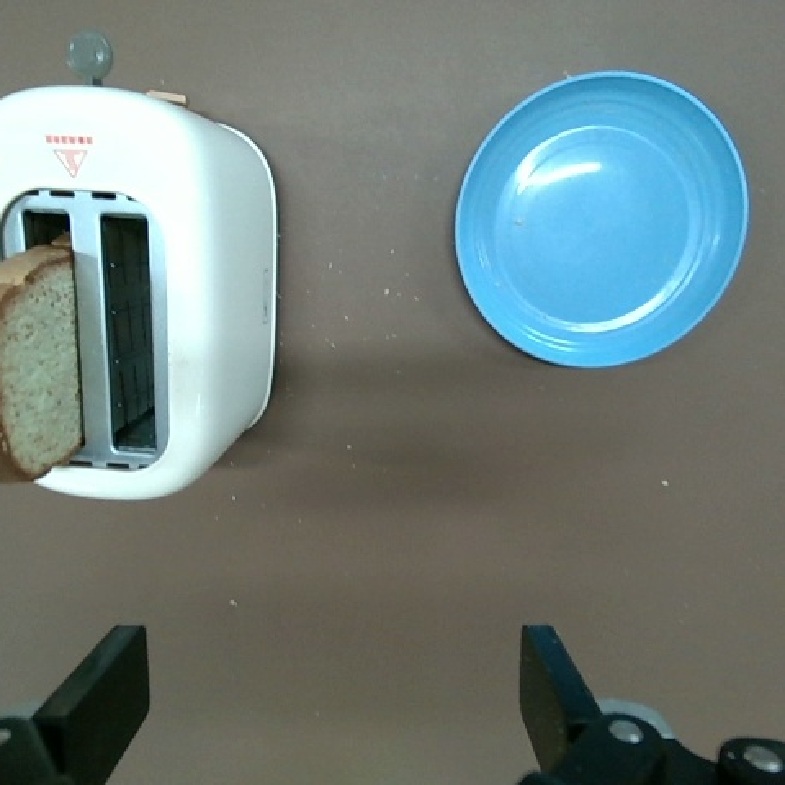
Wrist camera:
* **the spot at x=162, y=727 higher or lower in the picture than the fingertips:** lower
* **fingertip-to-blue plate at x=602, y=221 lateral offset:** right 0.17 m
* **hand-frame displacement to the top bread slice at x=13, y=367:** left 0.15 m, up 0.07 m, forward 0.13 m
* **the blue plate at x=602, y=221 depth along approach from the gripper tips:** 0.31 m
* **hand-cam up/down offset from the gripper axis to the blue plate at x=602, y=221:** up 0.16 m
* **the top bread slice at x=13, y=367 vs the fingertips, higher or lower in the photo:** higher
